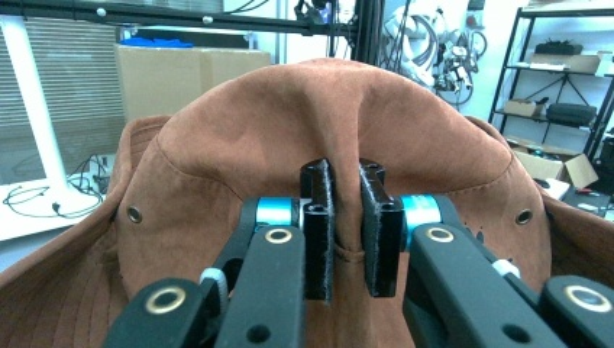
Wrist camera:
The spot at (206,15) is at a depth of 0.85 metres.
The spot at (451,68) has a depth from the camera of 2.70 metres.
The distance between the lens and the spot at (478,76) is 3.02 metres.
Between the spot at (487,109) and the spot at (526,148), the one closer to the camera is the spot at (526,148).
